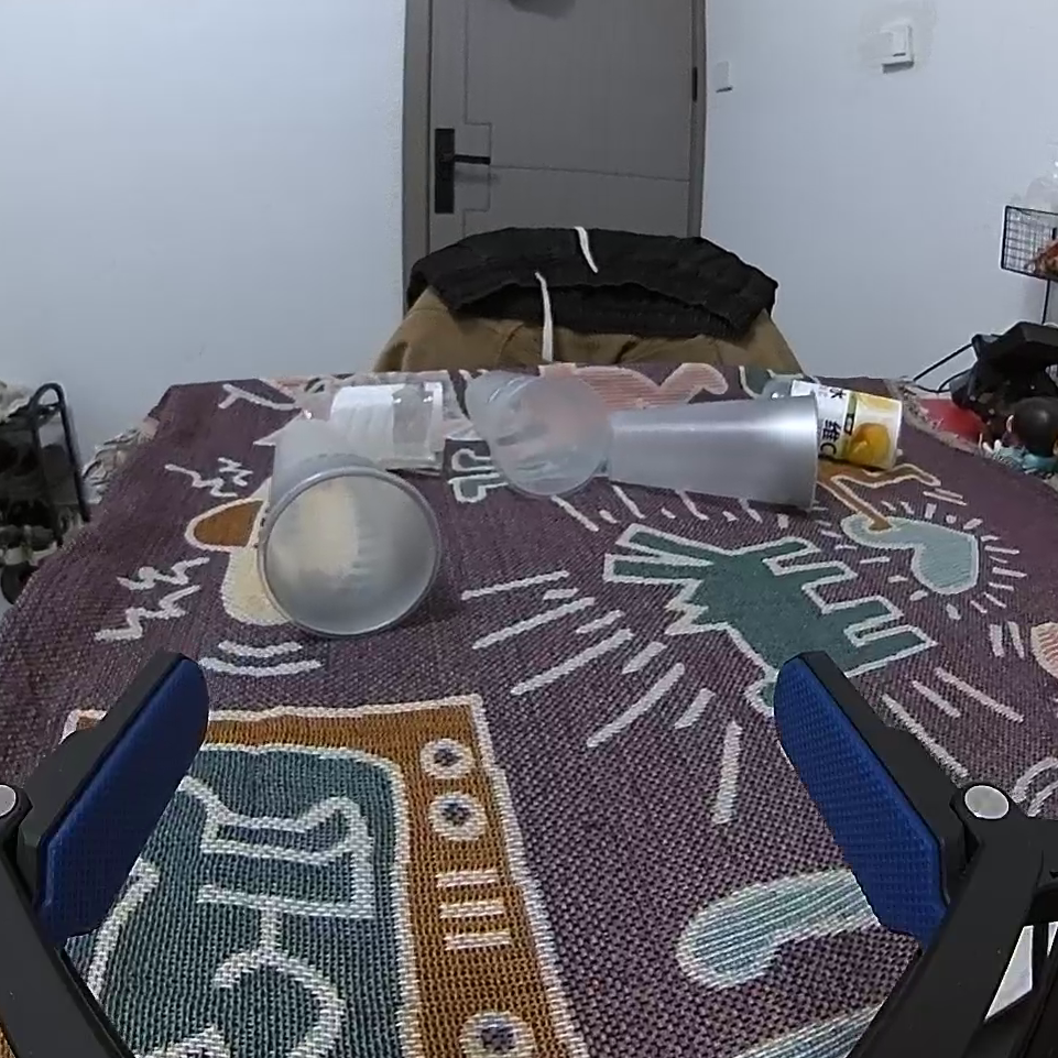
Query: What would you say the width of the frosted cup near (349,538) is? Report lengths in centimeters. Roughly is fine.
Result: 9 centimeters
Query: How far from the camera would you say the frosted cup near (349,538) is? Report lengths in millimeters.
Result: 311 millimeters
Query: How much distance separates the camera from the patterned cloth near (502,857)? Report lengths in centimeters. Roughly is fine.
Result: 20 centimeters
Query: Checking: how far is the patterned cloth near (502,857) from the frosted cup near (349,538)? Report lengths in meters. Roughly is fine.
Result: 0.16 meters
